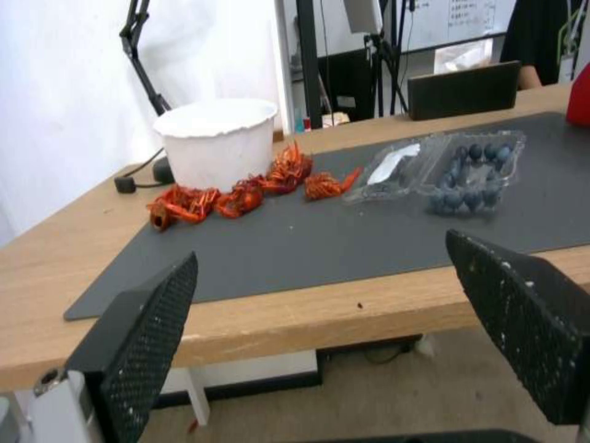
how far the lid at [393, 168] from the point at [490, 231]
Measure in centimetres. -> That's roughly 13.9 cm.
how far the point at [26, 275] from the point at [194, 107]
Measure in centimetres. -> That's roughly 36.2 cm.
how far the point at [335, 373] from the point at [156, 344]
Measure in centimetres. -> That's roughly 120.3 cm.
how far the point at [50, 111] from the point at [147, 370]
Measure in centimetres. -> That's roughly 103.2 cm.
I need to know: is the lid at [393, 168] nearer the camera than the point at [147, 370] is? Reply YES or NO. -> NO
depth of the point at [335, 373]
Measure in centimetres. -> 119.8 cm or so.
